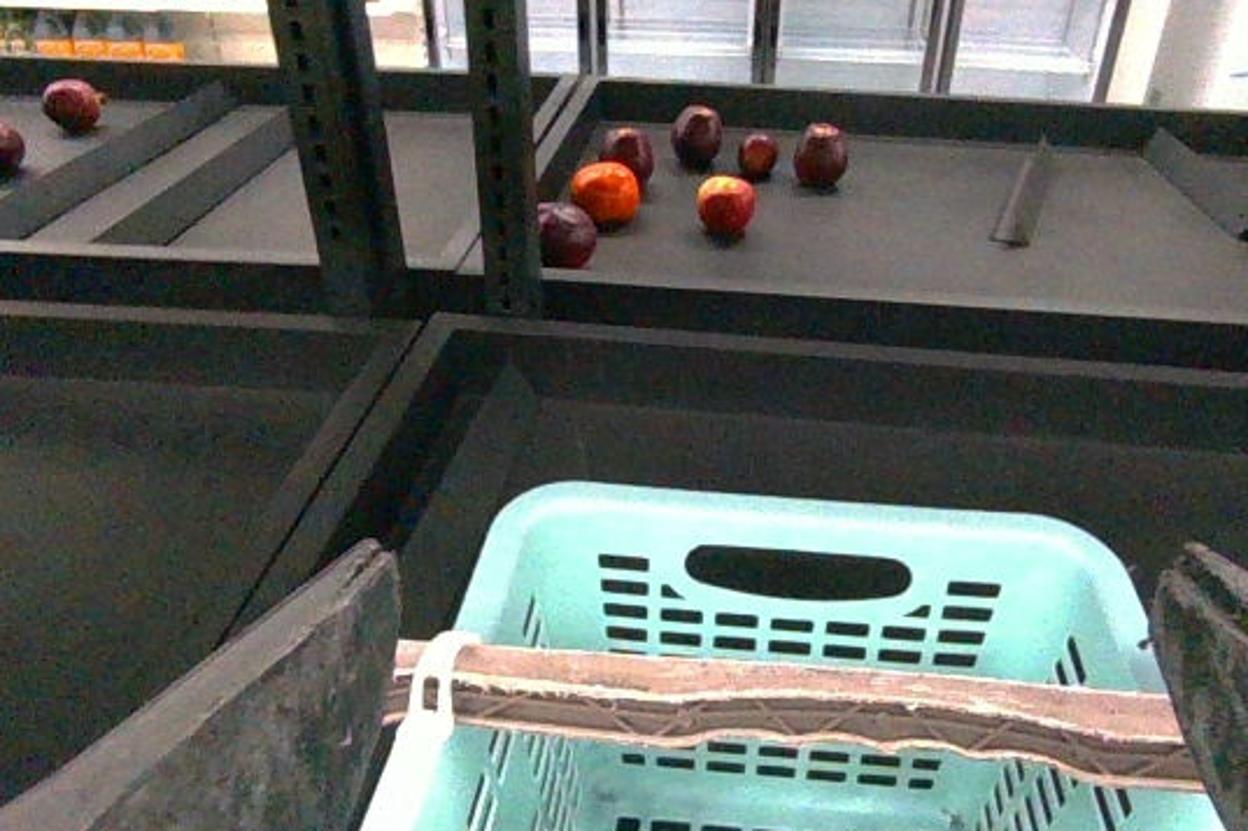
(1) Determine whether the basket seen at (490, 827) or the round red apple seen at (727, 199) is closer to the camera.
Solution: The basket
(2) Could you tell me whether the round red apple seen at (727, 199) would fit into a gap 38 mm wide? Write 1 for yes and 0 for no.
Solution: 0
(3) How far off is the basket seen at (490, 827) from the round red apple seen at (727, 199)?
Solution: Around 36.9 in
